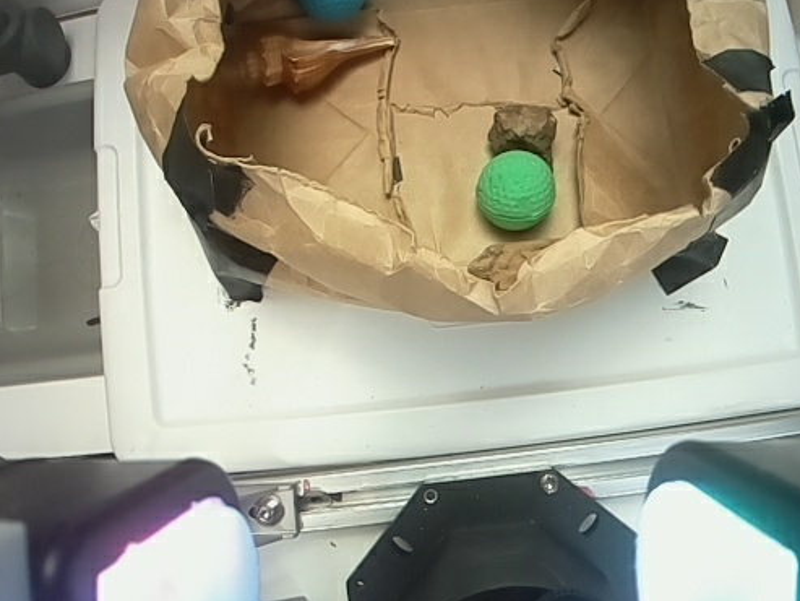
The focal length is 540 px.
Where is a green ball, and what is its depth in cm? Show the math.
Location: (515, 190)
Edge pixels: (516, 150), (516, 231)
Apparent size = 231 − 150 = 81 px
Physical size ≈ 4.2 cm
Distance = focal length × physical size ÷ apparent size = 540 × 4.2 ÷ 81 = 28.0 cm
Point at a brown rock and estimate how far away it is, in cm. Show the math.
Location: (521, 129)
Edge pixels: (490, 128), (556, 136)
Apparent size = √((556 − 490)² + (136 − 128)²) = 66 px
Physical size ≈ 3.6 cm
Distance = focal length × physical size ÷ apparent size = 540 × 3.6 ÷ 66 = 29.5 cm
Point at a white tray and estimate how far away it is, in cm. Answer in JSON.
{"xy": [471, 361], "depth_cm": 29.6}
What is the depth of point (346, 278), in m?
0.189
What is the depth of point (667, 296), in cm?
29.6
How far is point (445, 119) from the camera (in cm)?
30.9
